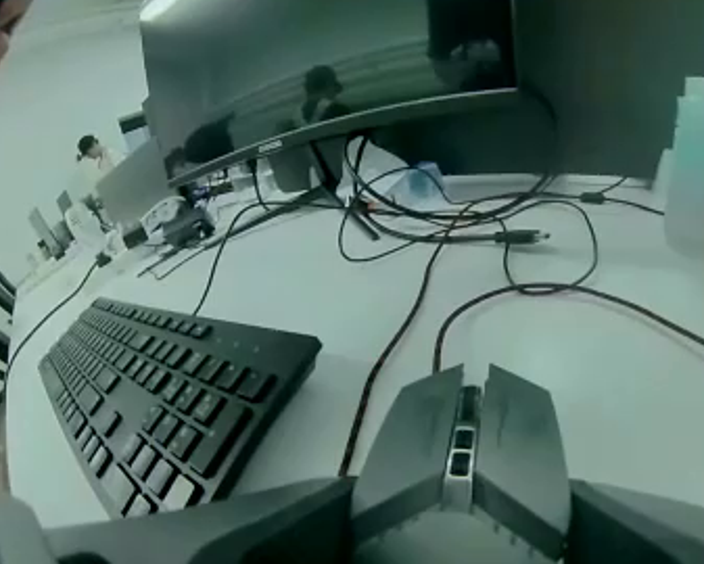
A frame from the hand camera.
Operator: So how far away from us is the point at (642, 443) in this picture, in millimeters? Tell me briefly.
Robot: Measured from the camera, the point at (642, 443) is 76mm away.
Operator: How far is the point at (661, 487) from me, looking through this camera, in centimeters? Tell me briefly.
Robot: The z-distance from the camera to the point at (661, 487) is 6.0cm.
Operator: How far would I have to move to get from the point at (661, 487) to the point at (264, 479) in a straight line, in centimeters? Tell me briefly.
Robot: distance from the point at (661, 487) to the point at (264, 479) is roughly 17.0cm
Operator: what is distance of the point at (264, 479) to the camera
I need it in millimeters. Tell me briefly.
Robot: The camera is separated from the point at (264, 479) by 136mm.
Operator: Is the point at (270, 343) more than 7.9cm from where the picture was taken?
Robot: Yes
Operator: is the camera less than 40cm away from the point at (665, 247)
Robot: Yes
